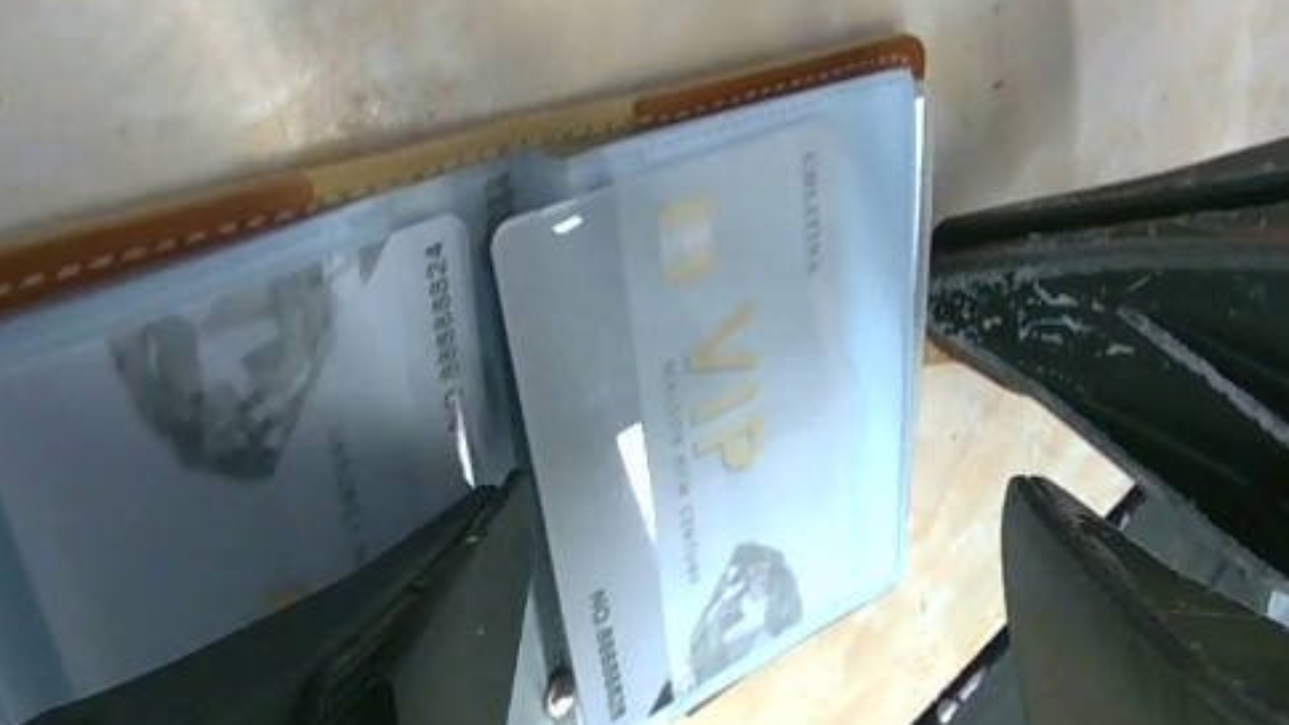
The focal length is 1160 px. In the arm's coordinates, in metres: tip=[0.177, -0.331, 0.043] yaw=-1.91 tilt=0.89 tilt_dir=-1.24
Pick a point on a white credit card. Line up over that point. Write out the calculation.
White credit card: pixel (230, 449)
Going straight down, the gripper lands at: (669, 460)
Error right in the picture: about -0.057 m
Error up in the picture: about 0.019 m
Picture right, in the arm's axes = (cos(yaw), sin(yaw)) = (cos(-1.91), sin(-1.91)) = (-0.333, -0.943)
Picture up, in the arm's axes = (-sin(yaw), cos(yaw)) = (0.943, -0.333)
Move = error right * picture right + error up * picture up = -0.057 * (-0.333, -0.943) + 0.019 * (0.943, -0.333) = (0.037, 0.047) m
Target = tip + move = (0.177, -0.331) + (0.037, 0.047) = (0.214, -0.284) m
Distance to move = sqrt(0.037^2 + 0.047^2) = 0.060 m
Lined up already (within 0.02 m)? 0.060 >= 0.02, so no
